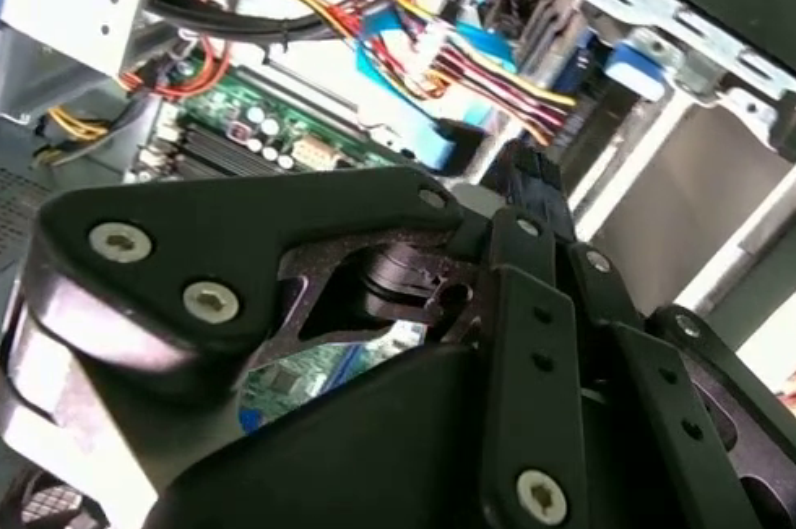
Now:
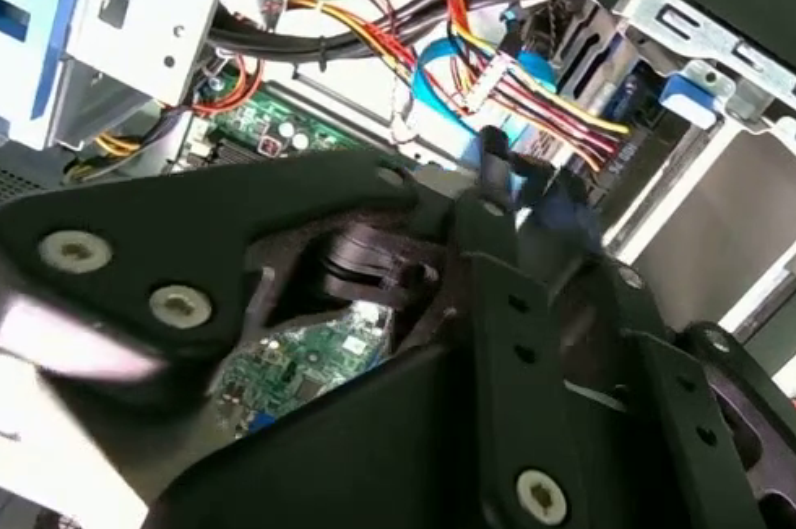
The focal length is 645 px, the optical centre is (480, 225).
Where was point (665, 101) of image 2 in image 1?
[611, 71]
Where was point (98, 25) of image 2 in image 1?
out of view
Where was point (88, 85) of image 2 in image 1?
[34, 58]
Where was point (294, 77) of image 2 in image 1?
[265, 62]
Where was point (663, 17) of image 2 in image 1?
out of view
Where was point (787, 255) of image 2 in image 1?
[739, 233]
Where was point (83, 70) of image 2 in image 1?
[25, 41]
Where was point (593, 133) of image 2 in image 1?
[542, 107]
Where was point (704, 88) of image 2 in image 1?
[651, 58]
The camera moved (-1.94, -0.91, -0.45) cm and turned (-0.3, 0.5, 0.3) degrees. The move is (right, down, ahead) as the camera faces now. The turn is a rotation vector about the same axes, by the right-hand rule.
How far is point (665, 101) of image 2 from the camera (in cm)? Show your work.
Match in image 1: (611, 71)
Lens distortion: small
Without the rotation = (611, 71) rotated by (0.3, -0.5, -0.3) degrees = (604, 67)
Shift in x = 604 - 665 = -61 px
Pixels from centre = 604 - 480 = 124 px
Depth = (focal length × move right - pixels from centre × move ahead) / shift = (645 × (-1.94) - 124 × (-0.45)) / (-61) = (-1251.3 - (-55.8)) / (-61) = -1195.5 / (-61) = 19.6 cm
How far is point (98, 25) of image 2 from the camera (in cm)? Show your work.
Match in image 1: out of view, so can't triangulate
Depth ≈ 18.6 cm
